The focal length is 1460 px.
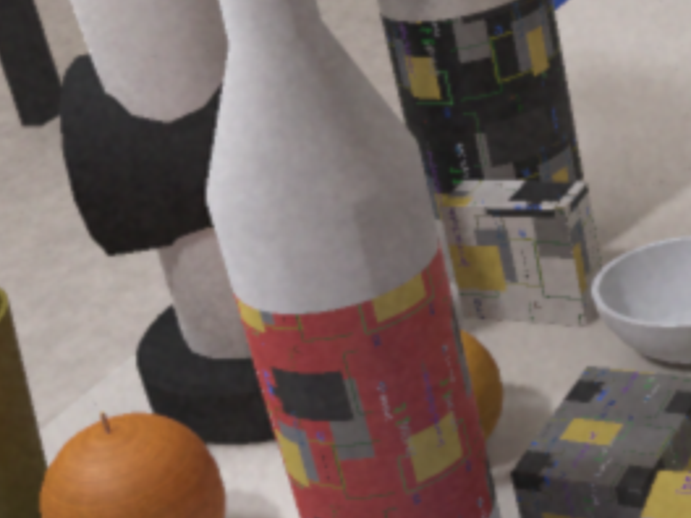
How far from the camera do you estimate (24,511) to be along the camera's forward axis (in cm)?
67.2

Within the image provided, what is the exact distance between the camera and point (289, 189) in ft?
1.565

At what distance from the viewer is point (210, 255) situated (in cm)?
69.4

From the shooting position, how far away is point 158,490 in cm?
58.6

